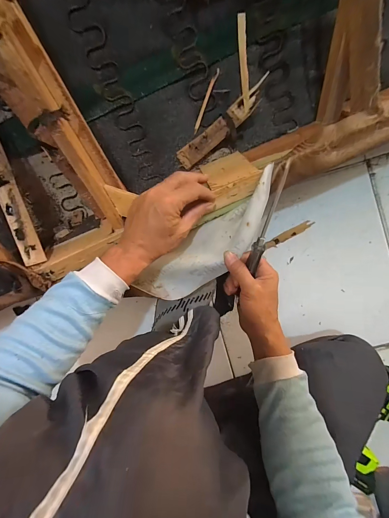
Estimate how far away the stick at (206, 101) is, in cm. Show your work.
Opposite edges: (218, 68), (194, 133)
Real size ~ 12.8 cm
Size in pixels = sqrt((218 - 194)**2 + (133 - 68)**2) = 69 px
Focal length ~ 250 px
Depth = focal length * real size / size in pixels = 250 * 12.8 / 69 = 46.4 cm
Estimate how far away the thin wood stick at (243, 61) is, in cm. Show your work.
Opposite edges: (241, 13), (246, 111)
Real size ~ 16.8 cm
Size in pixels = sqrt((246 - 241)**2 + (111 - 13)**2) = 98 px
Depth = focal length * real size / size in pixels = 250 * 16.8 / 98 = 42.9 cm
